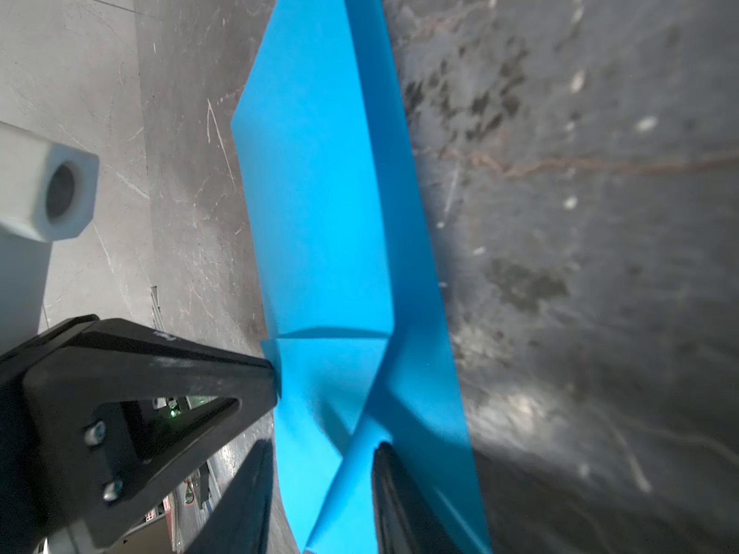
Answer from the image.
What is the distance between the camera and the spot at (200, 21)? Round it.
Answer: 18 centimeters
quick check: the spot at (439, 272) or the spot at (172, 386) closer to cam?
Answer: the spot at (439, 272)
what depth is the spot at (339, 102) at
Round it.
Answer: 9 centimeters
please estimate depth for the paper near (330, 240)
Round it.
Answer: 10 centimeters
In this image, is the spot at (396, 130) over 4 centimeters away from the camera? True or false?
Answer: true
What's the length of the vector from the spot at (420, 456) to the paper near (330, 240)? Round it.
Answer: 6 centimeters
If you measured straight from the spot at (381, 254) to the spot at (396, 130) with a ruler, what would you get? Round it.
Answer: 3 centimeters
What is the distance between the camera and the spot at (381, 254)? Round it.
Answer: 8 centimeters
